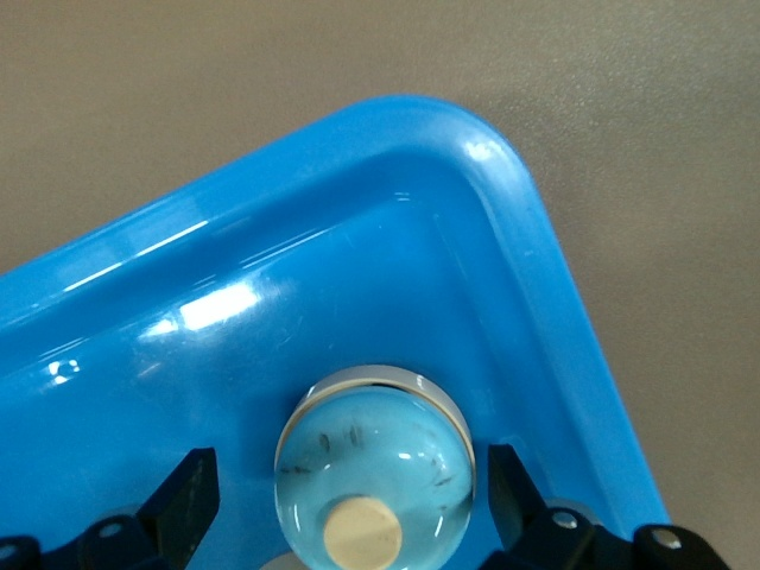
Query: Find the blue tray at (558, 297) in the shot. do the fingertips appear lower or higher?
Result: The fingertips are lower in the shot.
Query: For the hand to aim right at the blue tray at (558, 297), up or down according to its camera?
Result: It has to go up to point at the blue tray at (558, 297).
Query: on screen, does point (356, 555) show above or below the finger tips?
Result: In the picture, point (356, 555) is below the finger tips.
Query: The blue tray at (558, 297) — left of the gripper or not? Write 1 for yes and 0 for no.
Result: 0
